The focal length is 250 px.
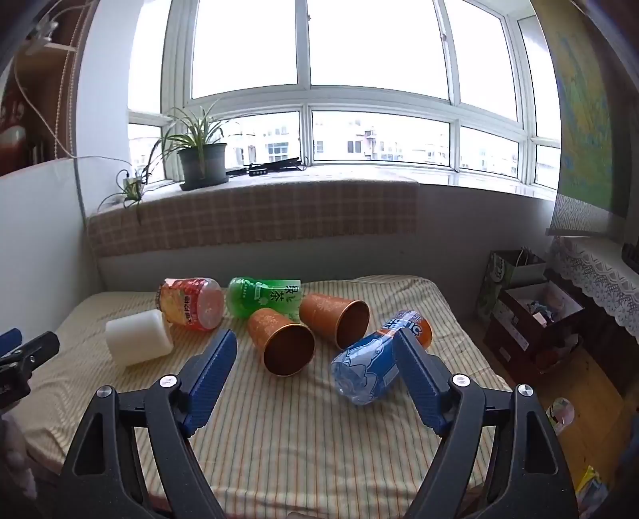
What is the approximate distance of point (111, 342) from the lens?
243 mm

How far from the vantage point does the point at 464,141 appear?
3.892 ft

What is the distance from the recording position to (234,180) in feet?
2.194

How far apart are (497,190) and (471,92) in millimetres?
1080

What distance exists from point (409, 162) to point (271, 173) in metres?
0.885

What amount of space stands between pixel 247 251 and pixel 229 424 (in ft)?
1.355

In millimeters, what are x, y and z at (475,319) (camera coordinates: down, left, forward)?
(185, -553, 702)

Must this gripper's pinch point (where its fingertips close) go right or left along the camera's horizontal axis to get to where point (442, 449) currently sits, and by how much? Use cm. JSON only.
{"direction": "right", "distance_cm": 3.3}

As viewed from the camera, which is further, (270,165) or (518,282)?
(270,165)

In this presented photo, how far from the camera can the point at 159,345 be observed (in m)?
0.284

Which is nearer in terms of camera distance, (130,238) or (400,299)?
(400,299)

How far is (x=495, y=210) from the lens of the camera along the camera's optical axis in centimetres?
56.8

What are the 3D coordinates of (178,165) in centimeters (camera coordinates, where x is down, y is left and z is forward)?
(-53.1, 72.4, 108.8)

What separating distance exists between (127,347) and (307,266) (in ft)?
1.414

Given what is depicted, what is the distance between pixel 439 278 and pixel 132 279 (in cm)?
89.5

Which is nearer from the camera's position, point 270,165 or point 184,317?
point 184,317

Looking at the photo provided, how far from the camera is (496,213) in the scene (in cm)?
57.2

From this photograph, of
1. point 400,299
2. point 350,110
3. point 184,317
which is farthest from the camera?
point 350,110

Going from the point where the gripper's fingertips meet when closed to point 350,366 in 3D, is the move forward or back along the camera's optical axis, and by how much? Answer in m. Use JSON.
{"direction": "forward", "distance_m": 0.096}

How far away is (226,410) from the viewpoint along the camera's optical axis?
0.780ft

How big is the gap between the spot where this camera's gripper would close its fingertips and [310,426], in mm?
165

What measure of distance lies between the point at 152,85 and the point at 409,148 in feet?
4.787

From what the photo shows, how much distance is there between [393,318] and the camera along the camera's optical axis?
0.962 ft

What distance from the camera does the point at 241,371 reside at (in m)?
0.294

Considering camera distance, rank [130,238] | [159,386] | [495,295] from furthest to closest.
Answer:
[495,295]
[130,238]
[159,386]

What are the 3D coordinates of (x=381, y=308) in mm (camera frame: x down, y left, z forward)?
(71, -111, 397)

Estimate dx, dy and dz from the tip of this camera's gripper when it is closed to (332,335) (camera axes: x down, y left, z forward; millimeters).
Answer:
(51, -21, 173)
